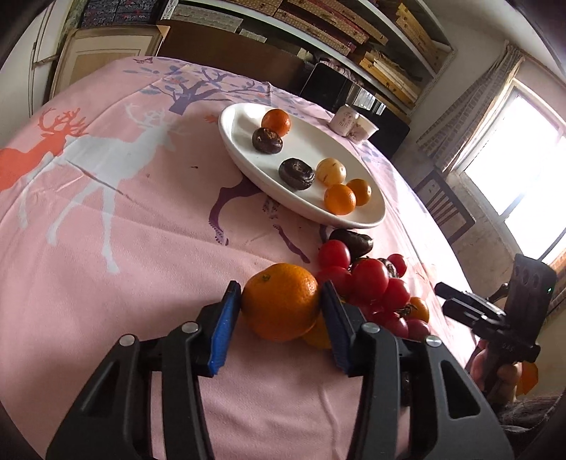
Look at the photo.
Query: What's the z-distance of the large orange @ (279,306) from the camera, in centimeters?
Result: Roughly 10.6cm.
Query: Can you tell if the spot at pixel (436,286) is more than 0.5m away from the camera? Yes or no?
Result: No.
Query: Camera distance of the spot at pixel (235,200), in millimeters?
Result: Roughly 201mm.
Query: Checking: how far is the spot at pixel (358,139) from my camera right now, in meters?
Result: Roughly 0.595m.
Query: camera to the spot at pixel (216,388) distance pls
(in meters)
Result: Roughly 0.094m.
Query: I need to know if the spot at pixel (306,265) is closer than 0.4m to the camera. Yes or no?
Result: Yes.
